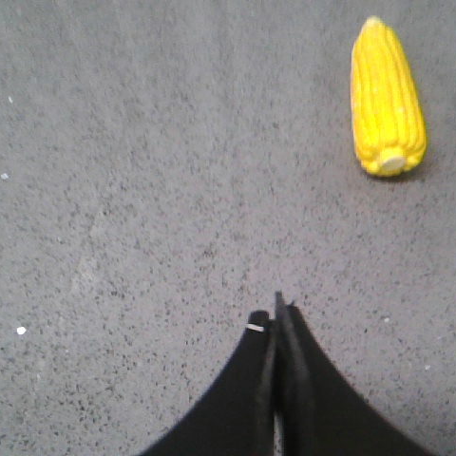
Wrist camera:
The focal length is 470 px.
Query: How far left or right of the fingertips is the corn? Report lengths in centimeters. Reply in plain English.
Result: In the left-right direction, the corn is displaced from the claw by 7.8 cm to the right.
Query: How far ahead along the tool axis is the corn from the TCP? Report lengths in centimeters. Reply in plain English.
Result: Along the tool axis, the corn sits beyond the tool tip by 22.7 cm.
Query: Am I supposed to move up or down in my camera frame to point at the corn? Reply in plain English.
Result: To point right at the corn, the image-frame shift for the gripper is up.
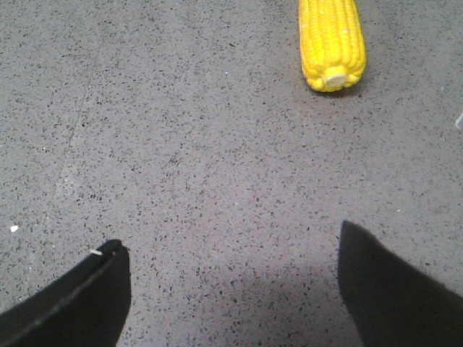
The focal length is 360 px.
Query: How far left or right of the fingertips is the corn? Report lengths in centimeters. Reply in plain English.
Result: In the left-right direction, the corn is displaced from the claw by 7.6 cm to the right.
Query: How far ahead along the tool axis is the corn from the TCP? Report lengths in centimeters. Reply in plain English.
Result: Along the tool axis, the corn sits beyond the tool tip by 19.0 cm.
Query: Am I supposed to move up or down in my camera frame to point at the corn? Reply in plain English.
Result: To point right at the corn, the image-frame shift for the gripper is up.
